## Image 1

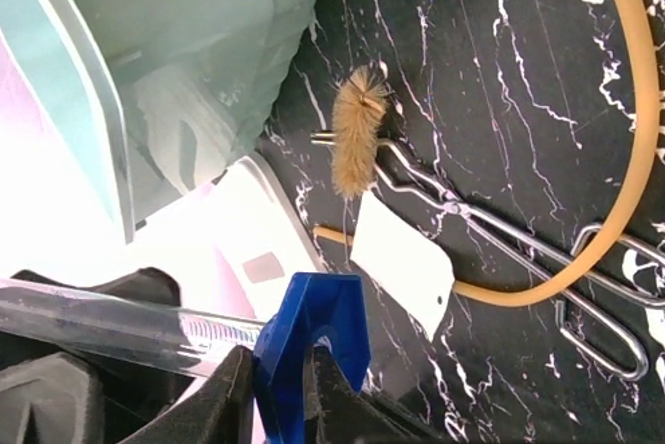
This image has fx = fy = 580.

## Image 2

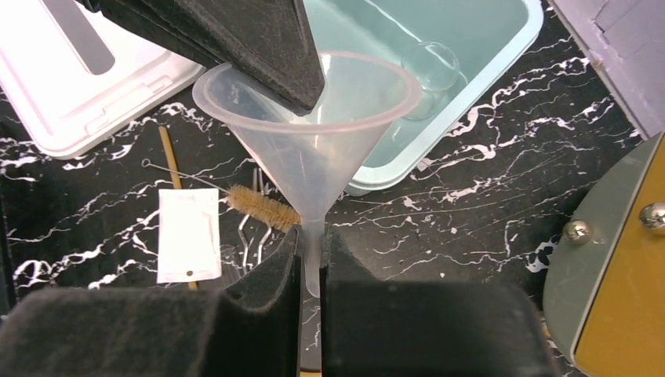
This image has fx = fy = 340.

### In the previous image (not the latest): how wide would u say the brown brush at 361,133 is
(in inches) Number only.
1.0

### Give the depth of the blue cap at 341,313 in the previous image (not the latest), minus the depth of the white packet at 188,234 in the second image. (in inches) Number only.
-7.5

